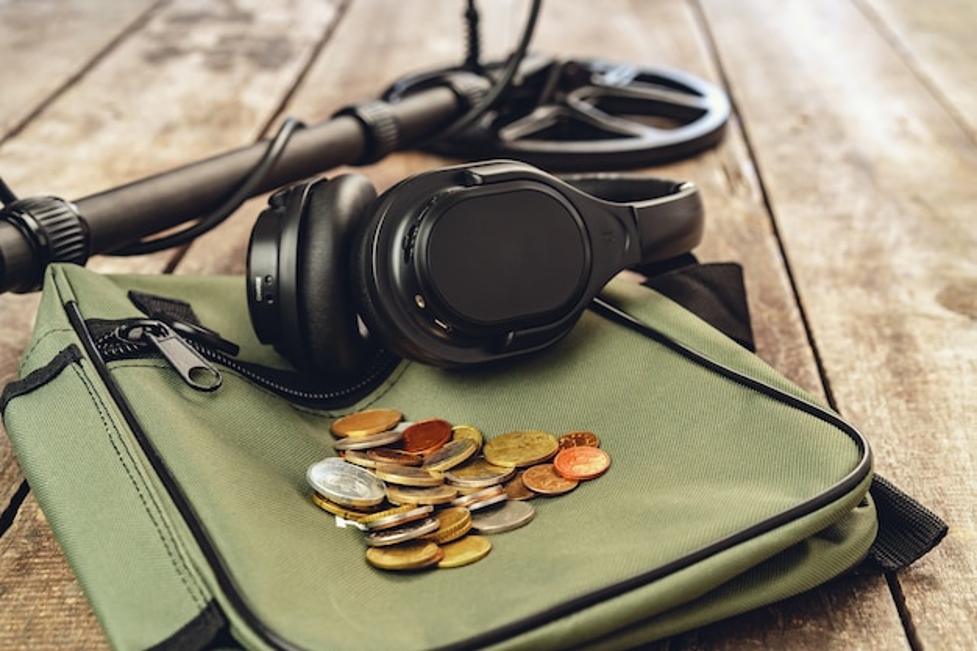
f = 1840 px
**What distance separates the silver coin at pixel column 345, row 483 from the camera in meters? Return JSON.**
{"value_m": 0.624}

**Determine whether the pile of coin at pixel column 444, row 484 is positioned farther from the camera than point column 128, row 225. Return JSON.**
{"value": false}

**Guess how far the black headphone at pixel column 450, row 261 is from the lens. Give it in meters. Return JSON.**
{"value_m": 0.661}

